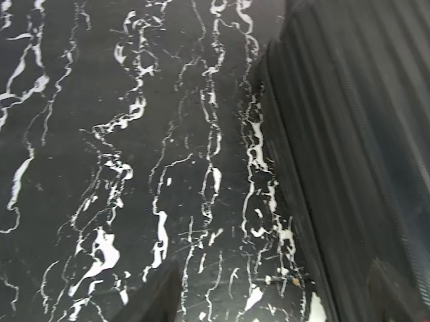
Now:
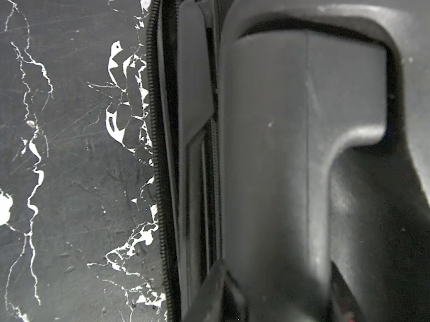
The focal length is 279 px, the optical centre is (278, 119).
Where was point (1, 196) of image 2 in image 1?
[43, 76]
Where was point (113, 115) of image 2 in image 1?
[120, 47]
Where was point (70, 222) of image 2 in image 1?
[77, 100]
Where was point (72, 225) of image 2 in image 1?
[78, 102]
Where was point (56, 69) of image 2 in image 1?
[95, 18]
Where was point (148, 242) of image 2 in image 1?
[123, 125]
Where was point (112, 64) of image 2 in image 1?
[127, 21]
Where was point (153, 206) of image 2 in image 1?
[132, 104]
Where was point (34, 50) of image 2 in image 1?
[86, 7]
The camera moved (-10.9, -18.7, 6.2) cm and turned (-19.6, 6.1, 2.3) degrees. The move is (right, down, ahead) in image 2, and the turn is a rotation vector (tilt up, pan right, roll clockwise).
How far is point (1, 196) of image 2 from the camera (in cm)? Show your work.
In image 1: (43, 76)
Lens distortion: small
Corrected for the turn = (43, 76) rotated by (19.6, -6.1, -2.3) degrees = (-53, -30)
Parallax in y = -30 - 196 = -226 px
Pixels from centre = -30 - 119 = -149 px
Depth = (focal length * move down - pixels from centre * move ahead) / parallax = (279 * (-18.7) - (-149) * 6.2) / (-226) = (-5217.3 - (-923.8)) / (-226) = -4293.5 / (-226) = 19.0 cm
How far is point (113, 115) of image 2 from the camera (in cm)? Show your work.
In image 1: (120, 47)
Lens distortion: small, but non-square pixels can throw off triangulation
Estimated depth ≈ 22.6 cm
